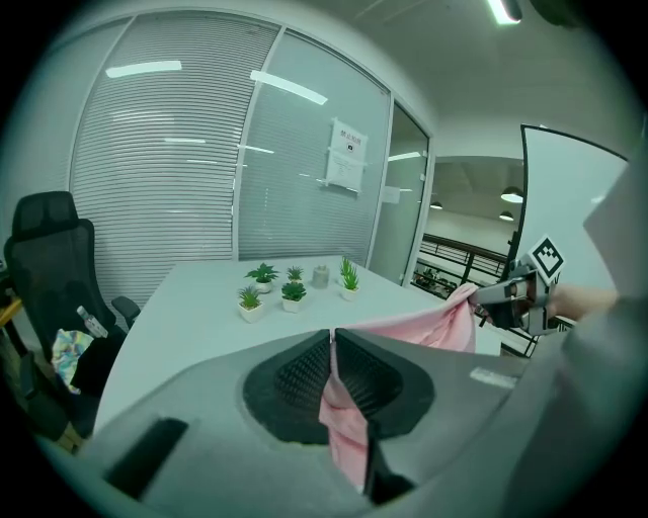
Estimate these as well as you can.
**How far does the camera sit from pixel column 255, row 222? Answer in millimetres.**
813 millimetres

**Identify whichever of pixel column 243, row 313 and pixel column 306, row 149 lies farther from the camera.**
pixel column 306, row 149

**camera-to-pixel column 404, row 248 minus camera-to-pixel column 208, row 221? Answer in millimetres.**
1304 millimetres

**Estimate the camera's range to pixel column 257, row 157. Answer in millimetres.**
708 millimetres

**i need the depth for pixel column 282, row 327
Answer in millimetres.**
371 millimetres

